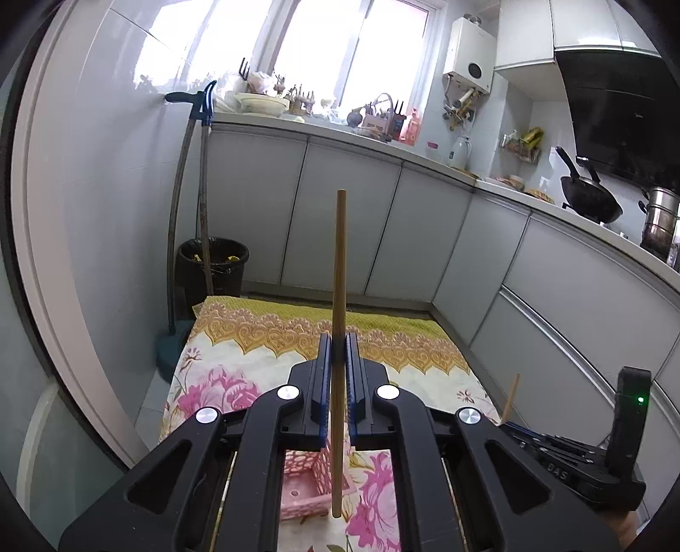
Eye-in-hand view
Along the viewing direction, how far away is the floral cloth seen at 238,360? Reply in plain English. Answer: The distance between the camera and the floral cloth seen at 238,360 comes out to 41.5 centimeters.
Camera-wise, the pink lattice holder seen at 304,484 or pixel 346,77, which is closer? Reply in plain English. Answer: Of the pink lattice holder seen at 304,484 and pixel 346,77, the lower depth value goes to the pink lattice holder seen at 304,484.
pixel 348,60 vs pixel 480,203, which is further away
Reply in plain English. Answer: Comparing pixel 480,203 and pixel 348,60, the more distant object is pixel 348,60.
